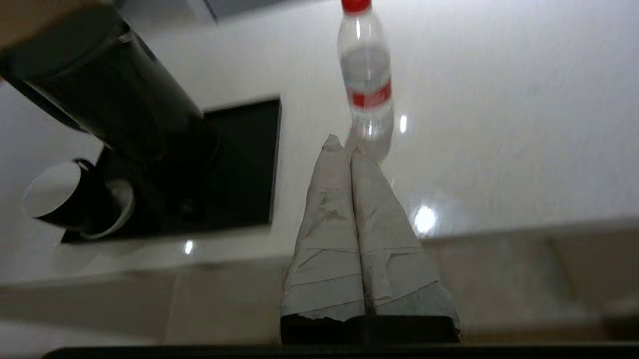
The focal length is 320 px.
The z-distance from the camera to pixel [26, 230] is 55.8 cm.
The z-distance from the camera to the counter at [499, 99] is 45.7 cm.
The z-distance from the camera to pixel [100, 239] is 49.6 cm.
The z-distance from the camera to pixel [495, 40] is 51.8 cm.
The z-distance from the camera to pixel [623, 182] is 36.2 cm.
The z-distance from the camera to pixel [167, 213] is 49.1 cm.
